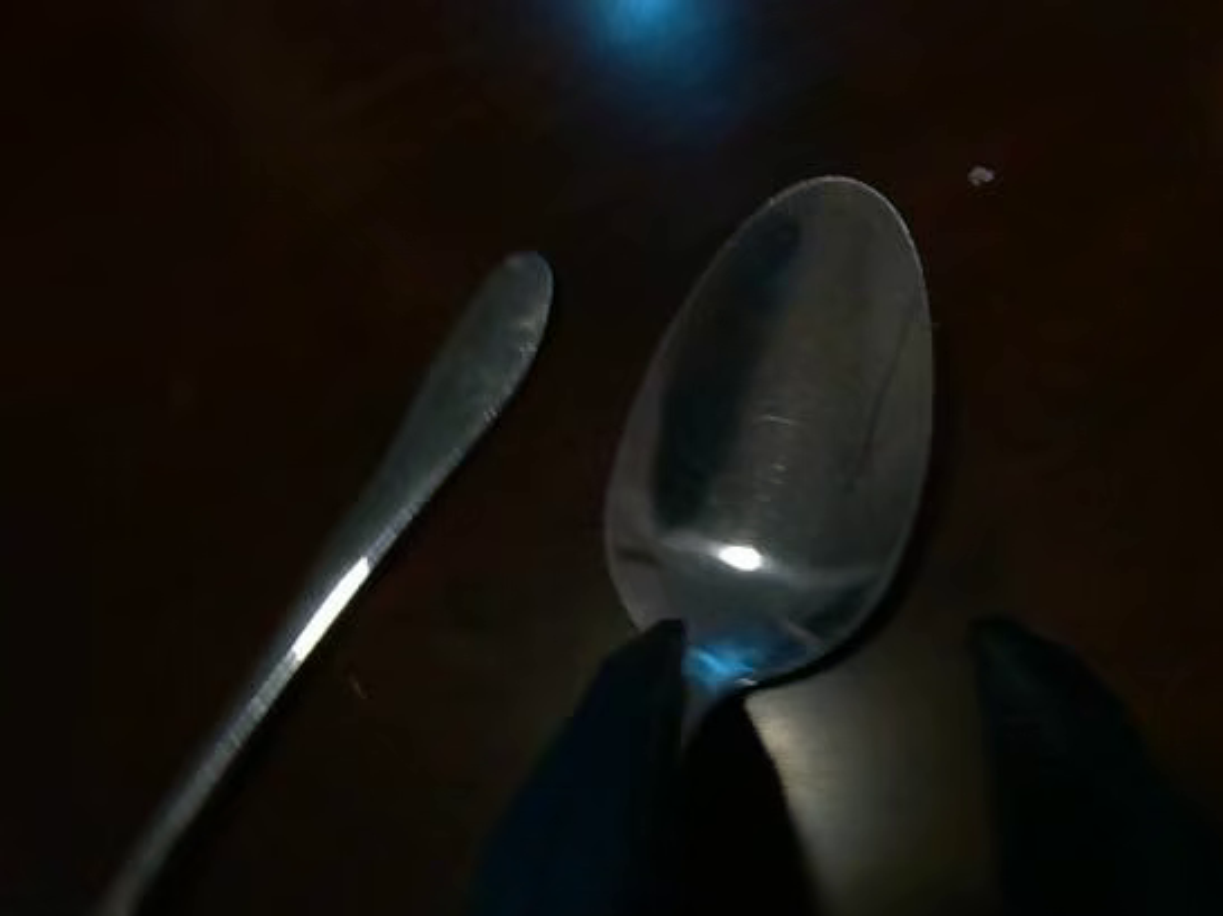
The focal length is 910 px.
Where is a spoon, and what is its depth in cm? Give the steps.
Pixel: (773, 437)
Endpoints: (638, 390), (921, 490)
Size in the image = √((921 − 638)² + (490 − 390)²) = 300 px
Actual size ≈ 4.1 cm
Depth = focal length × actual size ÷ size in the image = 910 × 4.1 ÷ 300 = 12.4 cm
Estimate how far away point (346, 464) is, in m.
0.137
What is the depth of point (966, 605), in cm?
10.8
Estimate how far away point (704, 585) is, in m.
0.105
